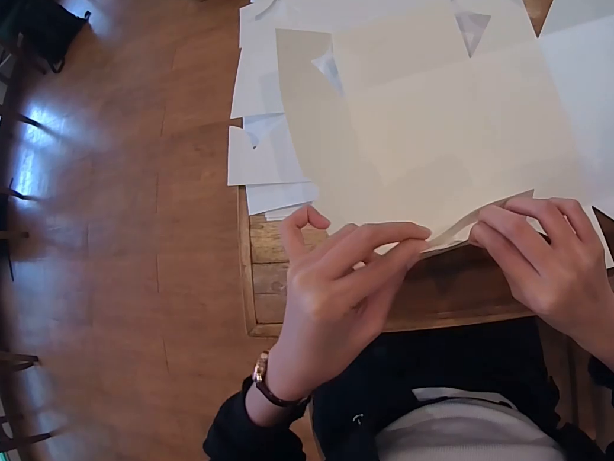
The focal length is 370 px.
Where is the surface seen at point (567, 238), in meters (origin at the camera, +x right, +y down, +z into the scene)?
(0.167, 0.008, 0.194)

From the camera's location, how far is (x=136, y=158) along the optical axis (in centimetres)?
141.6

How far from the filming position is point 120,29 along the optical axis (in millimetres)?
1624

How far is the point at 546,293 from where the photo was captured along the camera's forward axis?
195 millimetres

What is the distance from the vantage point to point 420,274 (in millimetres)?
308

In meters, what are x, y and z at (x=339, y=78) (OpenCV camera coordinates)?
(0.025, -0.140, 0.318)

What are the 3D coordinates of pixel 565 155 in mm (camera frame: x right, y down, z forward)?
(224, -65, 256)

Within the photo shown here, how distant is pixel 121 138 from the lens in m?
1.478

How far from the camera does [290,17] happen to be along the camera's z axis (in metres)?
0.356

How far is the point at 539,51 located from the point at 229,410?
0.456m

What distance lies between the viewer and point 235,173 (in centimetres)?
36.2

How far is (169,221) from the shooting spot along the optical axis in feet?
4.384

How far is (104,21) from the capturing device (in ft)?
5.824
